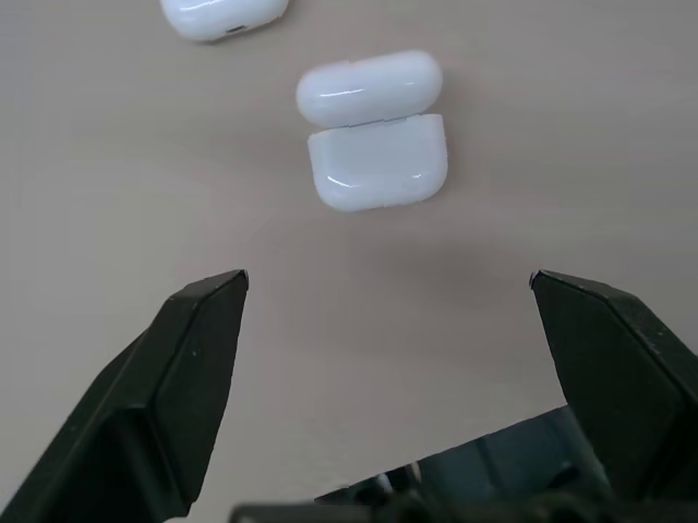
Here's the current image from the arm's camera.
Input: So how far is the surface at (211, 331) from the surface at (387, 26) (meters)?
Output: Roughly 0.136m in a straight line.
Input: Tell me the distance from the camera to the surface at (335, 114). Measure in meters.
Output: Approximately 0.143m.
Input: distance between the surface at (180, 52) and the surface at (335, 114) (meters)?
Output: Approximately 0.075m.
